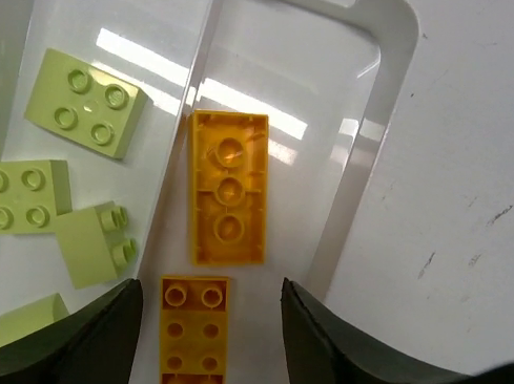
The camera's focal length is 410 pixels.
From the camera's view, which way should the gripper move to reach the pale yellow-green lego near (x=79, y=102): left or right? -> left
If someone wants the gripper to touch the small pale green brick near (x=25, y=193), which way, left or right, should they move it in the camera's view? -> left
Would a coin placed midway between the orange-yellow lego near (x=229, y=141) and the pale yellow-green lego near (x=79, y=102) be on the left of the pale yellow-green lego near (x=79, y=102) in the photo? -> no
Suppose a camera move to centre the small pale green brick near (x=25, y=193) is too large. Which side of centre will the small pale green brick near (x=25, y=193) end up on, right or left? -> right
